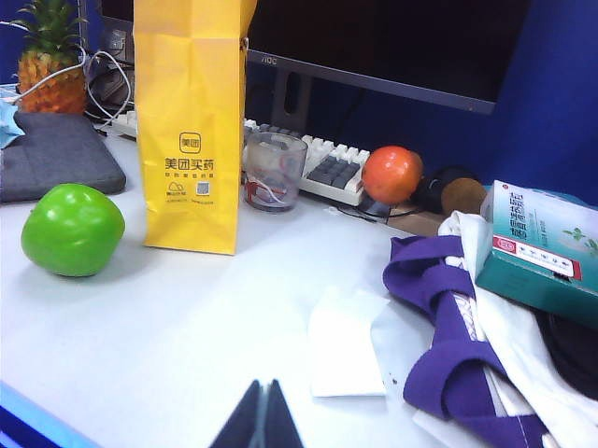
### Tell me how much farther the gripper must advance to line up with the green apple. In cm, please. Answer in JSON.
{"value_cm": 22.8}

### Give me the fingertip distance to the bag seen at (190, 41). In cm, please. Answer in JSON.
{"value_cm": 33.3}

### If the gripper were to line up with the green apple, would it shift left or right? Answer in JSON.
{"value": "left"}

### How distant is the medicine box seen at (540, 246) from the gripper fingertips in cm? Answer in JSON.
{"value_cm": 34.4}

